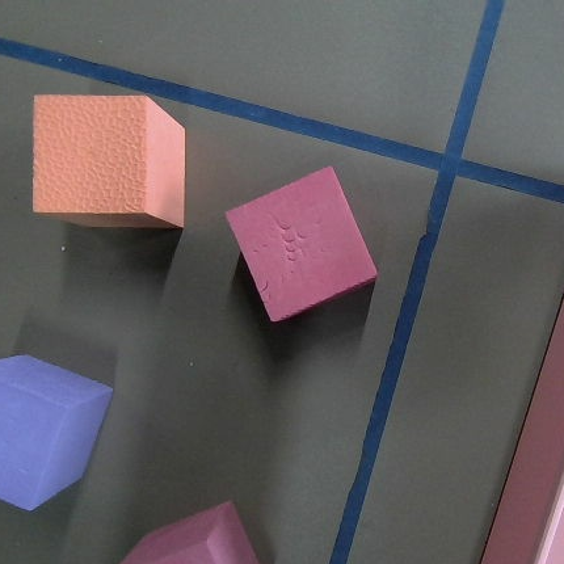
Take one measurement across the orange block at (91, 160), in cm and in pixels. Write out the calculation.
Physical span ≈ 8.0 cm
Endpoints: (34, 160), (183, 162)
Span in the image = √((183 - 34)² + (162 - 160)²) = 149 px
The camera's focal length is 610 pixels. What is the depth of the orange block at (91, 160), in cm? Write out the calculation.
Distance from the camera = focal length × physical span / span in the image = 610 × 8.0 / 149 = 32.8 cm
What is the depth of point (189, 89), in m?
0.37
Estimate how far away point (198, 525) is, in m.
0.35
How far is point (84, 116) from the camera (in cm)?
31.0
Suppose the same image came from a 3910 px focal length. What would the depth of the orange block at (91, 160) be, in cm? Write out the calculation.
Distance from the camera = focal length × physical span / span in the image = 3910 × 8.0 / 149 = 209.9 cm
